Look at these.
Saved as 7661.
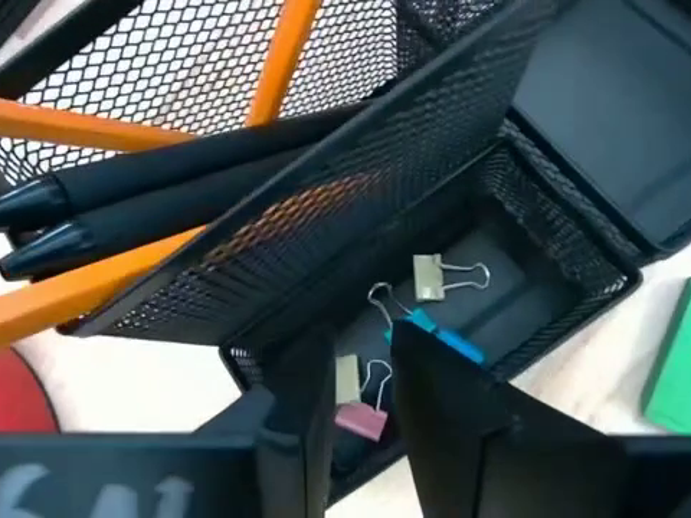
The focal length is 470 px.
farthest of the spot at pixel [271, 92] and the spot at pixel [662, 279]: the spot at pixel [662, 279]
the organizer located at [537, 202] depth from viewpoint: 5.4 in
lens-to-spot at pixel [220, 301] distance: 3.9 in
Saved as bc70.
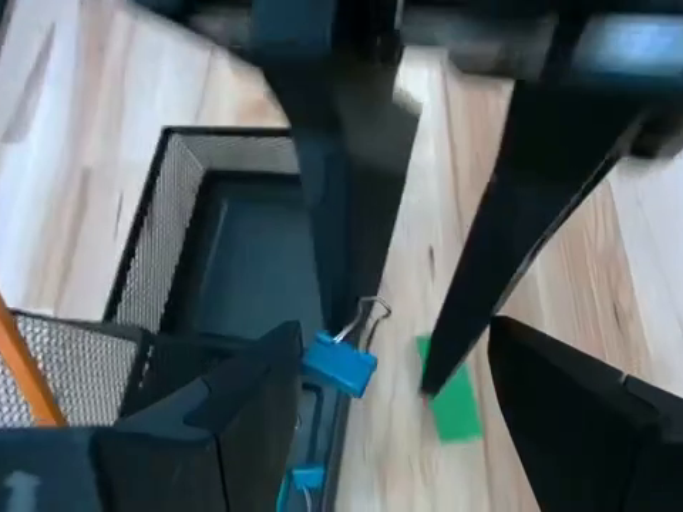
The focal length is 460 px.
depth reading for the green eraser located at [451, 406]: 8.1 in
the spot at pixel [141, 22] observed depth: 13.1 in
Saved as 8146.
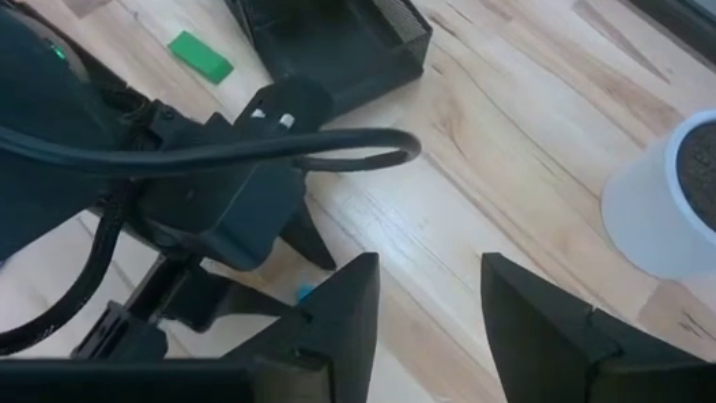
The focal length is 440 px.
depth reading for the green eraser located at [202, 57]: 13.4 in
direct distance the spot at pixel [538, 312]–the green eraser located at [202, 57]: 13.1 in
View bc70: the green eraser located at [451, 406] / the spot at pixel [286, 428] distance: 5.3 in
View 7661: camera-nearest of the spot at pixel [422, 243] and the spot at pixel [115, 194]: the spot at pixel [115, 194]
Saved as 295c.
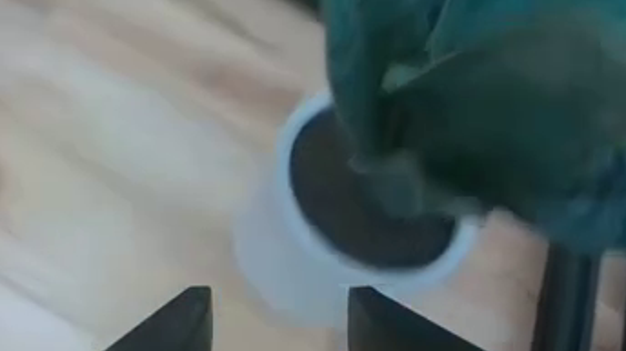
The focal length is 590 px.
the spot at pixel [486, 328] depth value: 13.2 in
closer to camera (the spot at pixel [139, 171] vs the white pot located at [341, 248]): the white pot located at [341, 248]
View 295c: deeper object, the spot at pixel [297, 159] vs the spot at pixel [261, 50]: the spot at pixel [261, 50]
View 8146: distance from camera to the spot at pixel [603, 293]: 11.4 in
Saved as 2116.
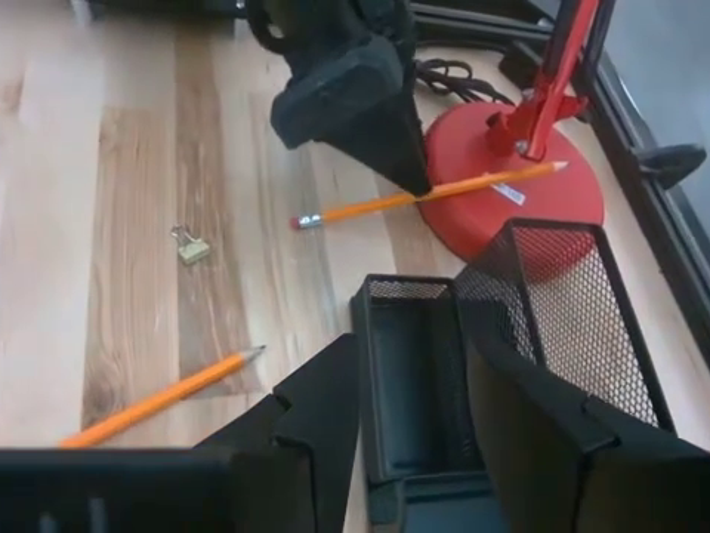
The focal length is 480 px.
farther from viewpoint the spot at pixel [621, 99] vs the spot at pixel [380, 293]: the spot at pixel [621, 99]
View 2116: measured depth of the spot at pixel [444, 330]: 11.5 in
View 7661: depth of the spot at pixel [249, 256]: 3.5 in
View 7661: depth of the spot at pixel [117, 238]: 2.8 in
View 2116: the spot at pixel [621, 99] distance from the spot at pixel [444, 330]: 12.2 in
